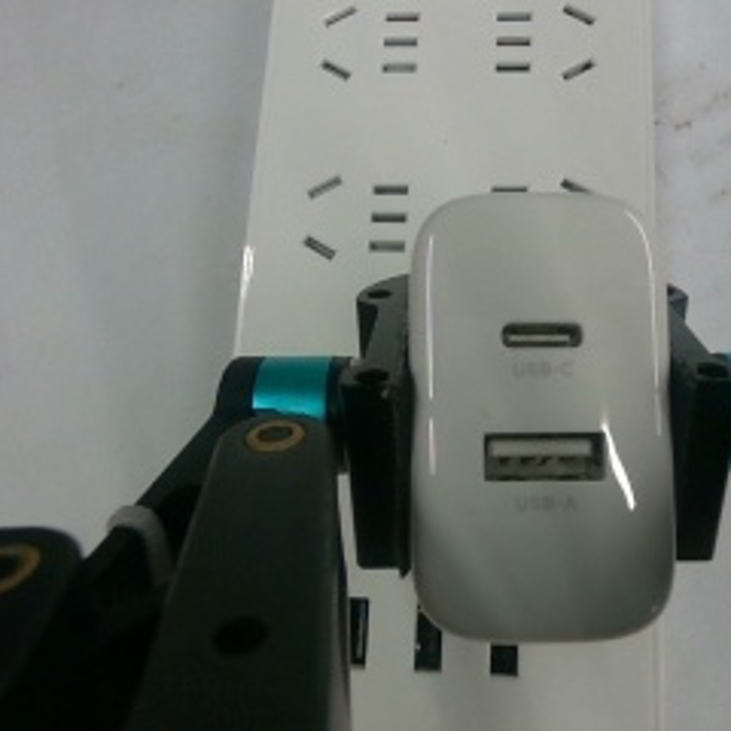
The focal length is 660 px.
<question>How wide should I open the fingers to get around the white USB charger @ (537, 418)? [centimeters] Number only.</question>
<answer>3.4</answer>
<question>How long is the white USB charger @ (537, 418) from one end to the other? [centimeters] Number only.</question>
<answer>6.0</answer>
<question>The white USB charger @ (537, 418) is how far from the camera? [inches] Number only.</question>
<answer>3.4</answer>
